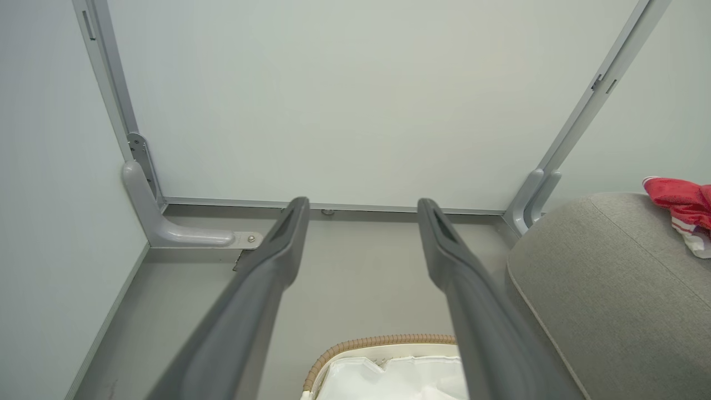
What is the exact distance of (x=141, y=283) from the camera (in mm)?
534

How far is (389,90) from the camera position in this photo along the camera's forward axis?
553 mm

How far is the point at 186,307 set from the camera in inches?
20.27

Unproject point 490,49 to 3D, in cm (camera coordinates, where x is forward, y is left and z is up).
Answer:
(53.3, -26.9, 28.2)

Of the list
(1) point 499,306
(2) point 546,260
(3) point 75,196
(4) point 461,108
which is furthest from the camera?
(4) point 461,108

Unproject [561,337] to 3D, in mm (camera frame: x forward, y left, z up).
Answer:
(452, -357, -258)

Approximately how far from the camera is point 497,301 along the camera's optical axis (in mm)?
64

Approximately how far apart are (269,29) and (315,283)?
0.514 meters

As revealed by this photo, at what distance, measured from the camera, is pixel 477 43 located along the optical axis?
0.522m

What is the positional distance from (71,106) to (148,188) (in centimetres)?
18.7

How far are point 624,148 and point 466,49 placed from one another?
0.640 metres

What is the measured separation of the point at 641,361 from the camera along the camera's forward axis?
33.7 cm

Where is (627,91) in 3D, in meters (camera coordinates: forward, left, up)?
(0.645, -0.683, 0.248)

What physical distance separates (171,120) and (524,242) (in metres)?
0.759

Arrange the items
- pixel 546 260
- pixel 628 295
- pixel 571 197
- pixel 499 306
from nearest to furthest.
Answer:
pixel 499 306, pixel 628 295, pixel 546 260, pixel 571 197

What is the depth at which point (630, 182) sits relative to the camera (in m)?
0.865

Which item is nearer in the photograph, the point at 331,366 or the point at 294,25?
the point at 331,366

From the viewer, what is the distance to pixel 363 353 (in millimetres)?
388

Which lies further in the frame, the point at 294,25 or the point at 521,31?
the point at 521,31

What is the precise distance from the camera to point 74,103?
0.312 metres

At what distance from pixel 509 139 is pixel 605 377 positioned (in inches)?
20.08

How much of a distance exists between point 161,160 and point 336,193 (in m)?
0.393
